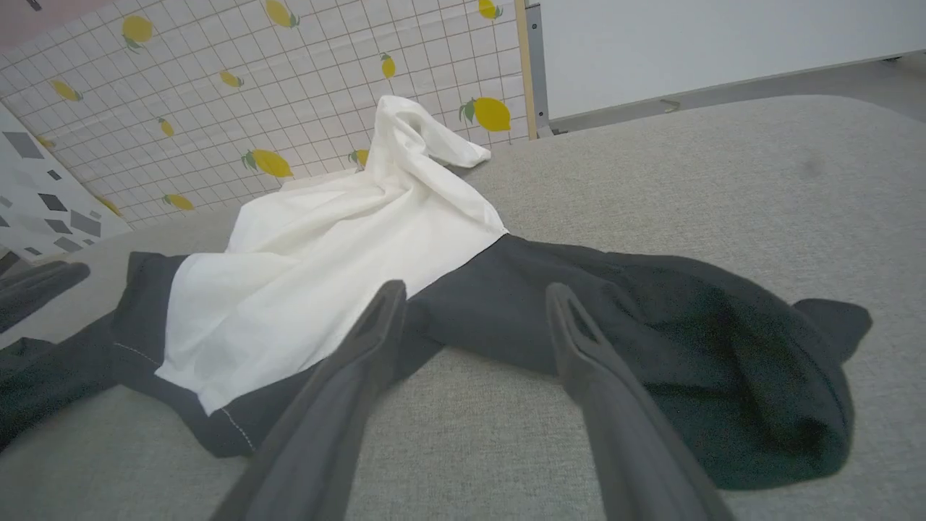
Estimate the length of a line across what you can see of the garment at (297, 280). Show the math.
Real size: about 31.3 cm
Edges: (169, 381), (471, 143)
Size in pixels = sqrt((471 - 169)^2 + (381 - 143)^2) = 385 px
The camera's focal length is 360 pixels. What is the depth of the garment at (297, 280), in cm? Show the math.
Depth = focal length * real size / size in pixels = 360 * 31.3 / 385 = 29.3 cm
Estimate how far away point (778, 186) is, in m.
0.257
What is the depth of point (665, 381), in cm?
16.7
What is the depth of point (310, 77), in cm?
79.1
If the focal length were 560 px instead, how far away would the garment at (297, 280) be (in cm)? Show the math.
Depth = focal length * real size / size in pixels = 560 * 31.3 / 385 = 45.5 cm
